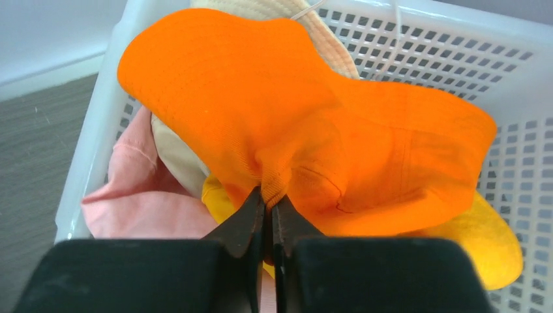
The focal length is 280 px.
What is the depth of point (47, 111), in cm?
29.1
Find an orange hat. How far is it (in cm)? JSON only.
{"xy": [369, 148], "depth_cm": 20.1}
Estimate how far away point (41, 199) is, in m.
0.280
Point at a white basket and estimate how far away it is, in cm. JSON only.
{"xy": [475, 53], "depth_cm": 21.7}
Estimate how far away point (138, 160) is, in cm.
19.1
